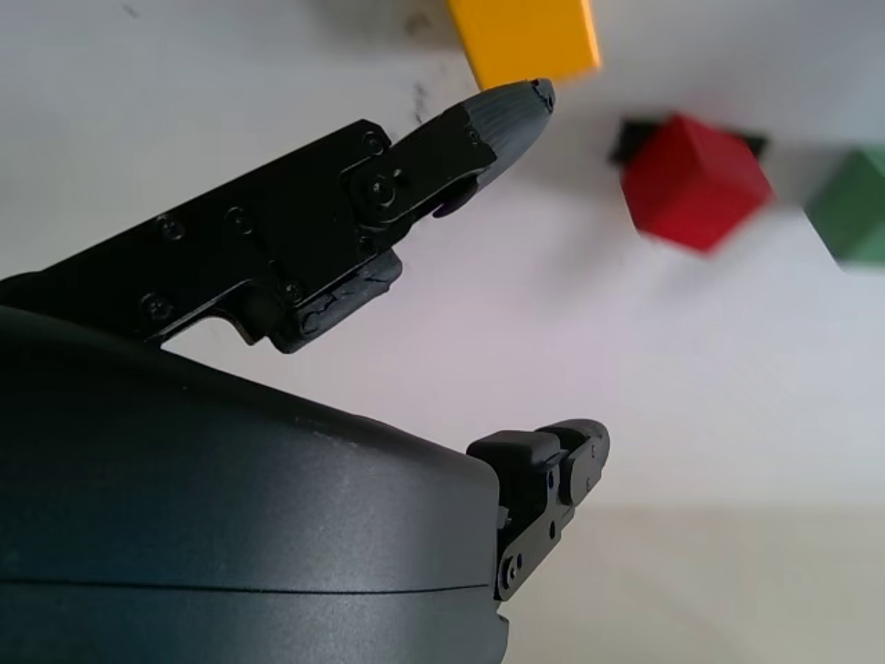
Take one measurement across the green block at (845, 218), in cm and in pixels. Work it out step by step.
Physical span: about 5.7 cm
Edge pixels: (845, 162), (845, 260)
Span in the image = 260 - 162 = 98 px
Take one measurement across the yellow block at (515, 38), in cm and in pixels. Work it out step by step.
Physical span: about 4.6 cm
Edge pixels: (464, 45), (593, 29)
Span in the image = sqrt((593 - 464)^2 + (45 - 29)^2) = 130 px
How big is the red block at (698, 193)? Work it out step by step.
Physical span: about 6.4 cm
Edge pixels: (648, 143), (734, 229)
Span in the image = sqrt((734 - 648)^2 + (229 - 143)^2) = 122 px
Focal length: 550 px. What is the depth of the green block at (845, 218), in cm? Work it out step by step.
Depth = focal length * physical span / span in the image = 550 * 5.7 / 98 = 32.0 cm
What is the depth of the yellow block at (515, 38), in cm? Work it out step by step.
Depth = focal length * physical span / span in the image = 550 * 4.6 / 130 = 19.5 cm
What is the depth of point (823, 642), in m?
0.739
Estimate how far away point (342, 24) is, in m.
0.234
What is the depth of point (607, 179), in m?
0.308
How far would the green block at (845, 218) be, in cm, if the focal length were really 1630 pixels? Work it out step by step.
Depth = focal length * physical span / span in the image = 1630 * 5.7 / 98 = 94.8 cm
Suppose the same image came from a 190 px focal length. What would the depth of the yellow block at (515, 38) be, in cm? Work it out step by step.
Depth = focal length * physical span / span in the image = 190 * 4.6 / 130 = 6.7 cm
